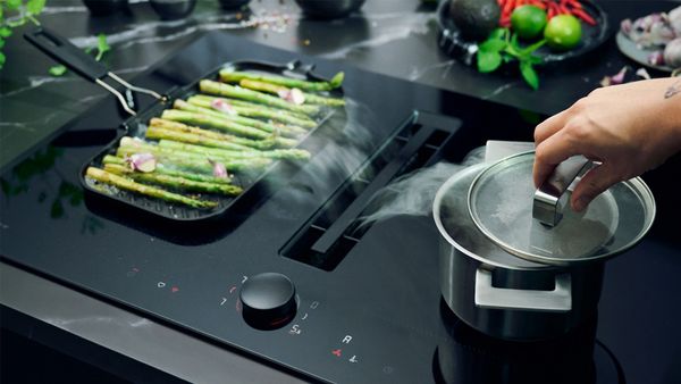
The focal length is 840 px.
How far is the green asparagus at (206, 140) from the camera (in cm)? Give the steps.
Opposite edges: (145, 133), (254, 149)
Real size ≈ 18.4 cm
Apparent size = √((254 - 145)² + (149 - 133)²) = 110 px
Distance = focal length × real size / apparent size = 840 × 18.4 / 110 = 140.5 cm
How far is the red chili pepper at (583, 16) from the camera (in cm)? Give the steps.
Opposite edges: (573, 9), (594, 24)
Real size ≈ 5.4 cm
Apparent size = √((594 - 573)² + (24 - 9)²) = 26 px
Distance = focal length × real size / apparent size = 840 × 5.4 / 26 = 174.5 cm
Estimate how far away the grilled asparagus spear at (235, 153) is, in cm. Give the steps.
Opposite edges: (160, 145), (310, 156)
Real size ≈ 24.4 cm
Apparent size = √((310 - 160)² + (156 - 145)²) = 150 px
Distance = focal length × real size / apparent size = 840 × 24.4 / 150 = 136.6 cm
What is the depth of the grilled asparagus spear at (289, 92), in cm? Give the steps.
Opposite edges: (238, 84), (344, 105)
Real size ≈ 19.5 cm
Apparent size = √((344 - 238)² + (105 - 84)²) = 108 px
Distance = focal length × real size / apparent size = 840 × 19.5 / 108 = 151.7 cm
